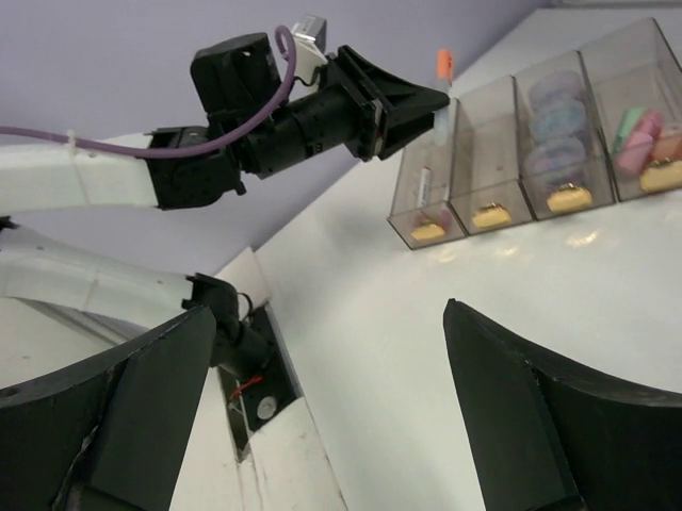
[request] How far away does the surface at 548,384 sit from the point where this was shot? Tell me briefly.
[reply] Along the camera's viewing axis, the surface at 548,384 is 7.7 cm out.
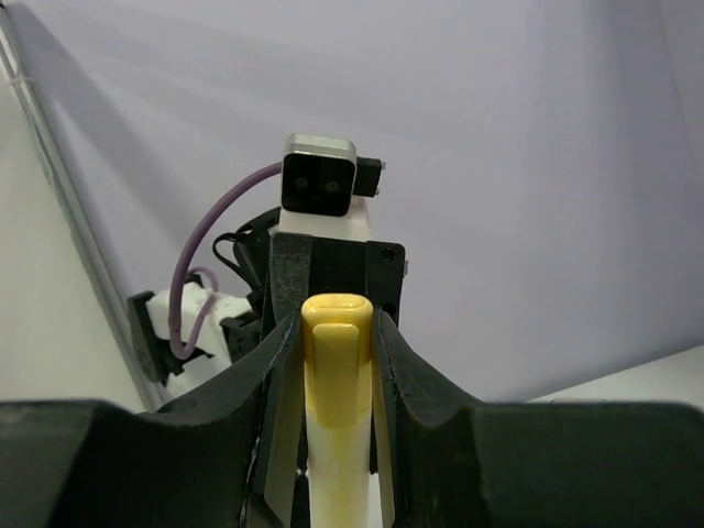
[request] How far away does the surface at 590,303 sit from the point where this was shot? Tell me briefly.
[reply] Along the camera's viewing axis, the surface at 590,303 is 77.5 cm out.
